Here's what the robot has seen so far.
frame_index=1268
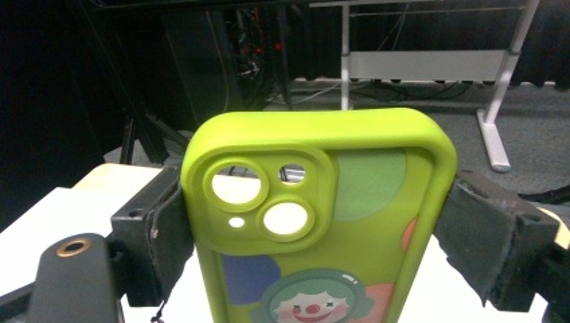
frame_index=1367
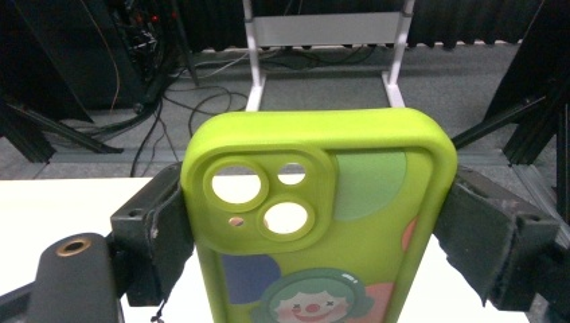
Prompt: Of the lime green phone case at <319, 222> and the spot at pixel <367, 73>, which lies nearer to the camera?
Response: the lime green phone case at <319, 222>

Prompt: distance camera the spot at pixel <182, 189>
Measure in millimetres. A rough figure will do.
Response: about 76 mm

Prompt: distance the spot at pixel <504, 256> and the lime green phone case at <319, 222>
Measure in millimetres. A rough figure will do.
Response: about 43 mm

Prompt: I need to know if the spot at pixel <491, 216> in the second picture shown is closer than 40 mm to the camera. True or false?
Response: false

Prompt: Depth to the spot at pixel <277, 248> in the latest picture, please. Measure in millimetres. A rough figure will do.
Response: about 84 mm

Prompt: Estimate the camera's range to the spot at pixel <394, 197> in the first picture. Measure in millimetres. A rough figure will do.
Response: about 80 mm

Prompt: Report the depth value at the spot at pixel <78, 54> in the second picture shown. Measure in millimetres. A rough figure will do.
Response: about 1247 mm

